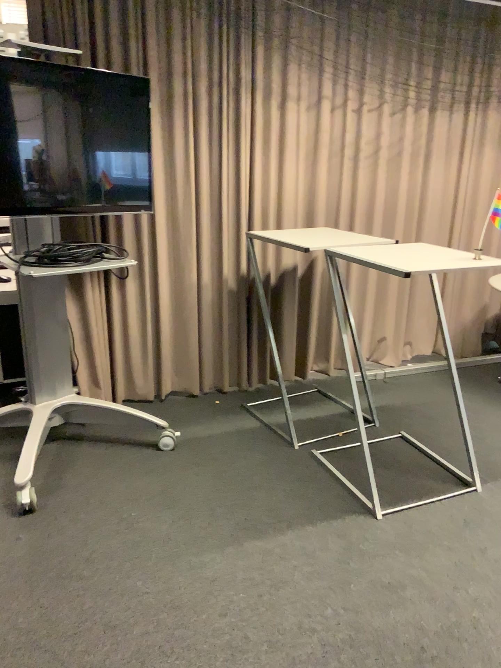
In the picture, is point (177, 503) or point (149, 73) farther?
point (149, 73)

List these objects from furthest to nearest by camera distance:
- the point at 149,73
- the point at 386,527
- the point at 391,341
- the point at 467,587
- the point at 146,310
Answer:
the point at 391,341 → the point at 146,310 → the point at 149,73 → the point at 386,527 → the point at 467,587

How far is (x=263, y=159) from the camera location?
3.36 m

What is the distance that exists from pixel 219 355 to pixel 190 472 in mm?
1017

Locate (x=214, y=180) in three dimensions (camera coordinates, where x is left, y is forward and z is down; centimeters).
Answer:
(21, 327, -86)

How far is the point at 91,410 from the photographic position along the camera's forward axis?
299 centimetres

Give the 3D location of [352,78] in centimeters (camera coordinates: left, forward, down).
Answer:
(-63, 341, -153)

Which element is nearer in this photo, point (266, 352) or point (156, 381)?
point (156, 381)

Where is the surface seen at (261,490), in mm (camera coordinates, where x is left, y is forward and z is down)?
(-54, 2611, 770)

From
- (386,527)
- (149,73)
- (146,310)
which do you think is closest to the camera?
(386,527)

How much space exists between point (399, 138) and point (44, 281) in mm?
2437

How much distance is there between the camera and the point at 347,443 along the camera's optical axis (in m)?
3.01

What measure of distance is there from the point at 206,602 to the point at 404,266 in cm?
151

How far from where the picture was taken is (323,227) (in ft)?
11.6

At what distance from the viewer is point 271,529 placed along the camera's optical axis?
2334 mm

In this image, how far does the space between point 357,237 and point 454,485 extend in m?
1.28

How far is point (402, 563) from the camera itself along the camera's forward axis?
2.15 metres

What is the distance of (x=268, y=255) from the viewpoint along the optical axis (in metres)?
3.57

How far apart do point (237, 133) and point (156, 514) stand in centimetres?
214

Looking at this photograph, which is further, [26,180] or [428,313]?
[428,313]

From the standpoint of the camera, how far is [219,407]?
3.46m

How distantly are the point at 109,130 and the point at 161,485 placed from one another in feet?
5.65

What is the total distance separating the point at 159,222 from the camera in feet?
10.5
